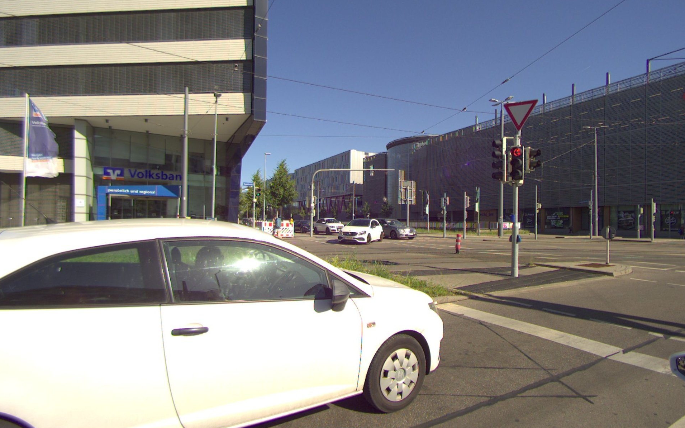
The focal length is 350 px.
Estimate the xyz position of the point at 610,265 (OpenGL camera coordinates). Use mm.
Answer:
(7722, -1416, -10100)

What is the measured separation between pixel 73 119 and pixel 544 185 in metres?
70.0

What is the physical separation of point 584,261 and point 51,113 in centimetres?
3369

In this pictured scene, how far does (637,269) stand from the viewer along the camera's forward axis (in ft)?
33.2

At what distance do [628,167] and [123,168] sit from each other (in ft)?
221

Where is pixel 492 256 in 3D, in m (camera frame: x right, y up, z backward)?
(5.48, -1.50, -12.88)

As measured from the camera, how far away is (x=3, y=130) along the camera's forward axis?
27.3m

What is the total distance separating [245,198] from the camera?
178 ft

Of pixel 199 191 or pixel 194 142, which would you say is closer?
pixel 194 142

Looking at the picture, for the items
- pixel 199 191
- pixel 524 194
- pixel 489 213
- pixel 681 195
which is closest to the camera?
pixel 199 191

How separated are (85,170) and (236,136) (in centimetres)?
1190

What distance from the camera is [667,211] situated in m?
42.9

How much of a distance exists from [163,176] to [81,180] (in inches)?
233

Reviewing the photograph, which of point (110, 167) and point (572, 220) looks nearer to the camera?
point (110, 167)

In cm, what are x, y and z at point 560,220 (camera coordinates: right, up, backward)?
(3949, -111, -6360)

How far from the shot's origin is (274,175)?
3590cm

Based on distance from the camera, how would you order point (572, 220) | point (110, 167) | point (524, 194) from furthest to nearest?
1. point (524, 194)
2. point (572, 220)
3. point (110, 167)

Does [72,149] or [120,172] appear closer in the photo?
[72,149]

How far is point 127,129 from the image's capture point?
99.7 feet

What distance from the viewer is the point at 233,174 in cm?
3149

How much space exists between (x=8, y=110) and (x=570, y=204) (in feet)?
244

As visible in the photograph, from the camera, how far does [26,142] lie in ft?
58.2

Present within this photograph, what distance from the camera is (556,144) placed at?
209 ft
